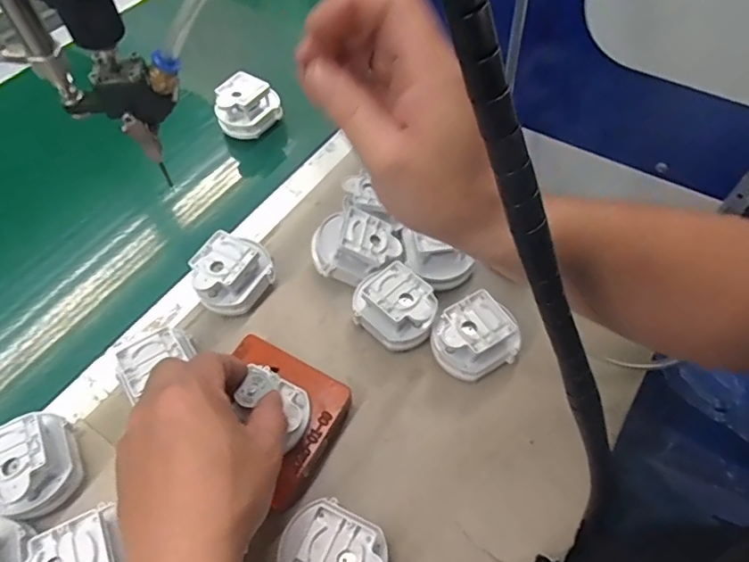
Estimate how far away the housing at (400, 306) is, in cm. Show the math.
Edges: (361, 281), (427, 338)
Real size ≈ 7.4 cm
Size in the image = sqrt((427 - 361)^2 + (338 - 281)^2) = 87 px
Focal length ≈ 530 px
Depth = focal length * real size / size in the image = 530 * 7.4 / 87 = 45.1 cm
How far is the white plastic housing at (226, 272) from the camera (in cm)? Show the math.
Edges: (257, 242), (202, 305)
Real size ≈ 7.4 cm
Size in the image = sqrt((257 - 202)^2 + (305 - 242)^2) = 84 px
Depth = focal length * real size / size in the image = 530 * 7.4 / 84 = 46.7 cm
